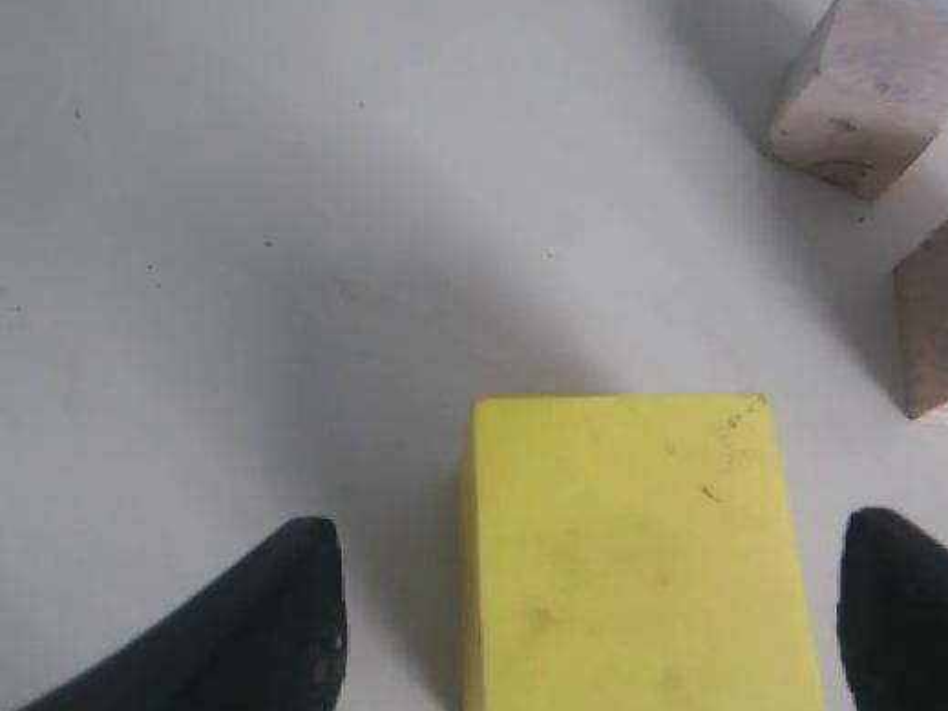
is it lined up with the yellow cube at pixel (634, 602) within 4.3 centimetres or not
yes

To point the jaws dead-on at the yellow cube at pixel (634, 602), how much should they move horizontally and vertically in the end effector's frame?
right 0.8 centimetres; down 2.7 centimetres

